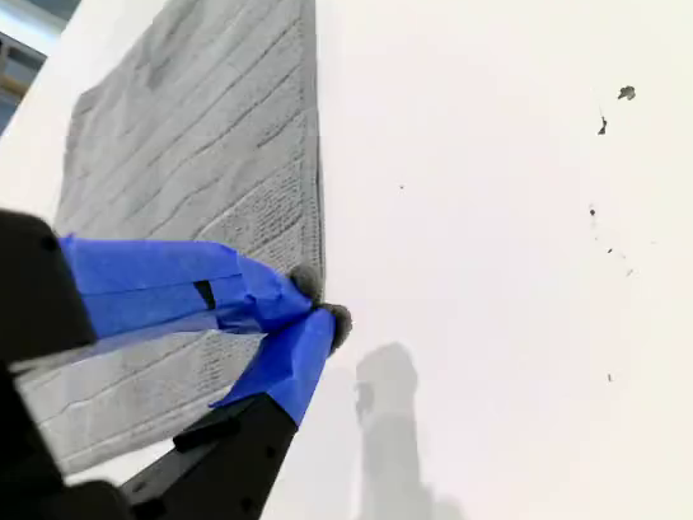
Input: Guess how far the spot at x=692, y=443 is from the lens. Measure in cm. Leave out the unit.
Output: 10.4
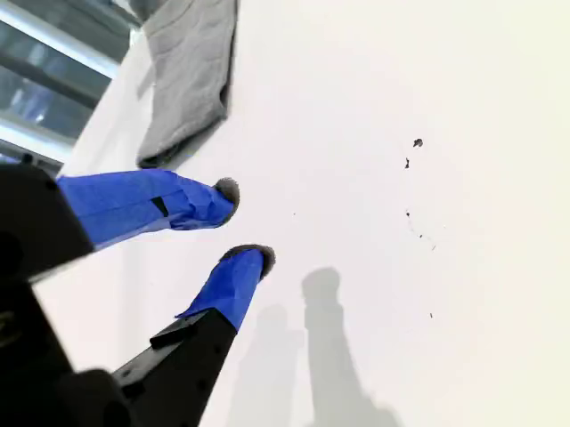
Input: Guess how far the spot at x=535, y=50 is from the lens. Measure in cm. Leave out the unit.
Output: 14.1
